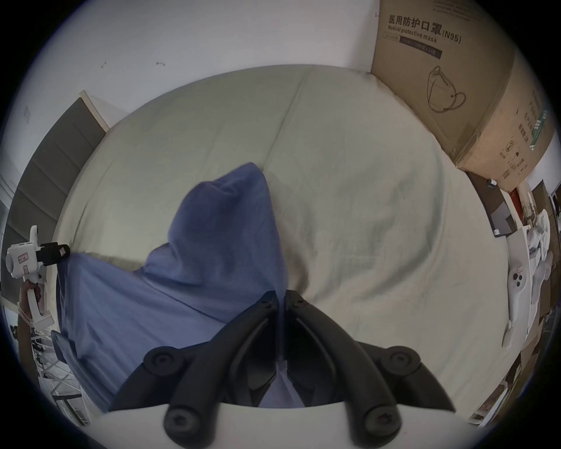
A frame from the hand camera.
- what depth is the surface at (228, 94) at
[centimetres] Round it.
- 33 centimetres from the camera.
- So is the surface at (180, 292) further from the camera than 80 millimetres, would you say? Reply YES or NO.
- YES
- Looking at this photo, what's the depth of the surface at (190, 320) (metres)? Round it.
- It's 0.13 metres away.
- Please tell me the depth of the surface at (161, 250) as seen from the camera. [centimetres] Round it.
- Depth: 16 centimetres.
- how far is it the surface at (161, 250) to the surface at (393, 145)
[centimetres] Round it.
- I get 38 centimetres.
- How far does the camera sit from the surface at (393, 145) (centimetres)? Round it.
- The depth is 22 centimetres.
